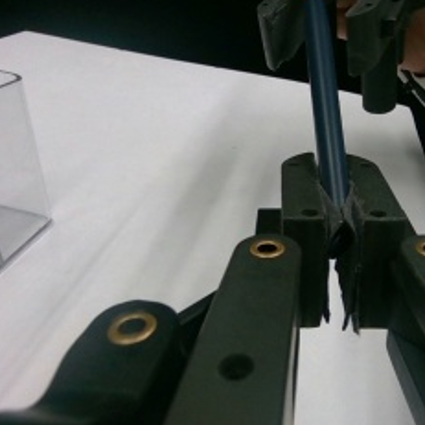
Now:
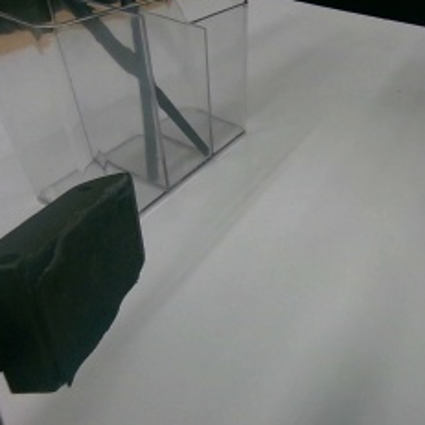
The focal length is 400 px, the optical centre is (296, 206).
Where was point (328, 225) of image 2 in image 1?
hidden
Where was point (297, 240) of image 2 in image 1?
hidden
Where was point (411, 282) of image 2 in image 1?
hidden
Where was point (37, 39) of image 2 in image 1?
out of view
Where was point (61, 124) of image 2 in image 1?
out of view
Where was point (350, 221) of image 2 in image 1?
hidden
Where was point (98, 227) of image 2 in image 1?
on the gripper
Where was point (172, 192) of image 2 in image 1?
out of view
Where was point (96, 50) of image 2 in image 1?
out of view
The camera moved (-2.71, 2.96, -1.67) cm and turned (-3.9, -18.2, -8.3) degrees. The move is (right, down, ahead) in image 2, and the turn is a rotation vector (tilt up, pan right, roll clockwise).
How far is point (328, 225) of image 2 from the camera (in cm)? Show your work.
Same point in image 1: hidden, so can't triangulate
Estimated depth ≈ 21.6 cm
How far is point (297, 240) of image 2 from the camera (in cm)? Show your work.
Same point in image 1: hidden, so can't triangulate
Estimated depth ≈ 20.7 cm
